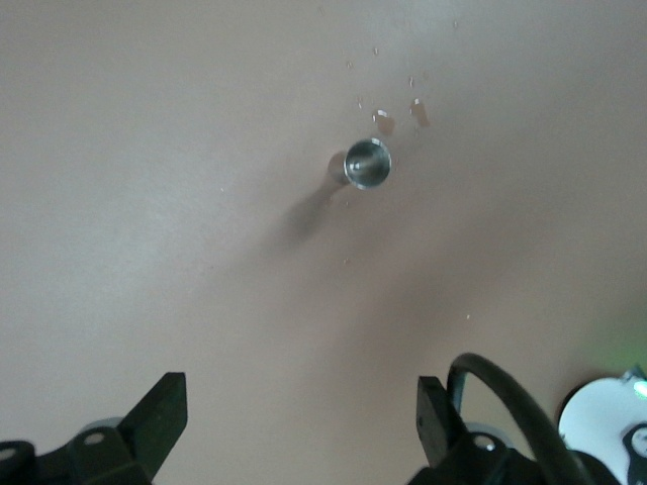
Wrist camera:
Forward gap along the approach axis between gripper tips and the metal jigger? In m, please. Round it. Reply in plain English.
Around 0.25 meters to go.
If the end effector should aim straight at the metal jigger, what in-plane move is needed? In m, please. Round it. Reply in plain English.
Approximately 0.05 meters right and 0.12 meters up.
